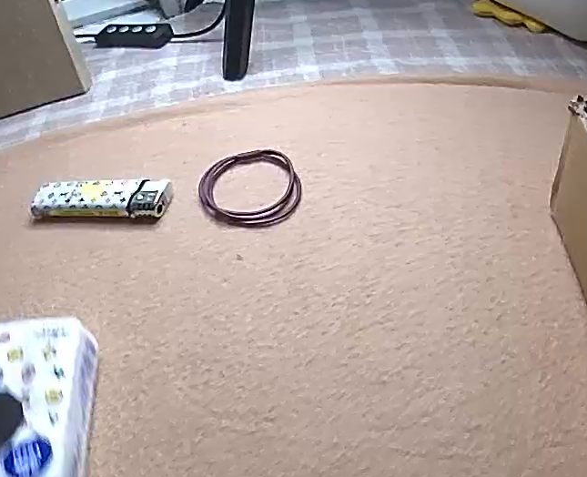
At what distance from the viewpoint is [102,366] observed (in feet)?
0.760

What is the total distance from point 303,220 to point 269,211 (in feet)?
0.056

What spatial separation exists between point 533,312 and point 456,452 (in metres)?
0.073

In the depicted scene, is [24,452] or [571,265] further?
[571,265]

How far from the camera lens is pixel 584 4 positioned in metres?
0.336

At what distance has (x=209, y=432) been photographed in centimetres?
20.5

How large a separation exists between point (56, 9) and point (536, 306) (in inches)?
13.95

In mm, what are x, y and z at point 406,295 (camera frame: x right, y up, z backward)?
(48, -23, -236)

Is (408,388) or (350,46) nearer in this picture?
(408,388)

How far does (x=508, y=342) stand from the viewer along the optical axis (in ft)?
0.706

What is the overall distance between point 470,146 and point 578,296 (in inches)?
4.09

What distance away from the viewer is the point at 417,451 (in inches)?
7.48

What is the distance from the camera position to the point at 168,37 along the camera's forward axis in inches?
16.83

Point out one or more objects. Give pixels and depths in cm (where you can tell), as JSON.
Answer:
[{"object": "dark hair band", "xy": [250, 188]}, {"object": "patterned lighter", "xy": [103, 200], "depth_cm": 28.9}]

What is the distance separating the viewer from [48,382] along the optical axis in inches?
7.83

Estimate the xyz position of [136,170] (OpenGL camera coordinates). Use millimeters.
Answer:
(-89, 42, -317)

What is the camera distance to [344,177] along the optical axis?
0.944ft

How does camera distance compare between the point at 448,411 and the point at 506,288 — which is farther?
the point at 506,288
